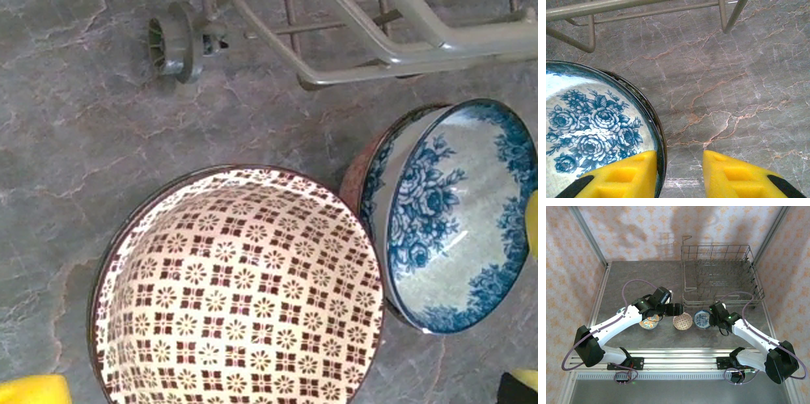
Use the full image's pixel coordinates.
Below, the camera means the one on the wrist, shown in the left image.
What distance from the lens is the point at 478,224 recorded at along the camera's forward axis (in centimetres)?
29.1

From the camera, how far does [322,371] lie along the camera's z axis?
225 mm

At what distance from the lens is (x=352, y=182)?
25.4cm

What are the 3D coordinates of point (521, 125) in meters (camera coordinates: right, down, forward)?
(0.129, -0.039, 0.260)

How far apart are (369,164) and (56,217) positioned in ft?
0.475

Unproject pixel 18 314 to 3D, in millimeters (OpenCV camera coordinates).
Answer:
(-108, 49, 222)

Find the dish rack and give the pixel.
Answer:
(386, 24)

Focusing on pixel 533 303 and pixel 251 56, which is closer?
pixel 251 56

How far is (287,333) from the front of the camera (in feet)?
0.799

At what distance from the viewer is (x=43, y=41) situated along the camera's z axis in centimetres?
22.7

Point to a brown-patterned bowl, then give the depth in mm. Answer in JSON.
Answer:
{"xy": [236, 319], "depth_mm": 244}

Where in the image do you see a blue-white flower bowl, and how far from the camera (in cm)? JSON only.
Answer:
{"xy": [458, 214], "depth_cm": 29.3}

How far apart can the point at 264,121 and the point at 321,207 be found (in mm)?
85

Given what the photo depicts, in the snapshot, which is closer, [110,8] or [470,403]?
[110,8]

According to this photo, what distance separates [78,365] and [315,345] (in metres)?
0.109

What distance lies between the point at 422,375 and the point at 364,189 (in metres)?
0.161

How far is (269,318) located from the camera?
0.247 meters

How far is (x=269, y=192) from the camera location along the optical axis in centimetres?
21.0

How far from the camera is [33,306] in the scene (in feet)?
0.739

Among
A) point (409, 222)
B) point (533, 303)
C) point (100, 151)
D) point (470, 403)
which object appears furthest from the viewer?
point (533, 303)
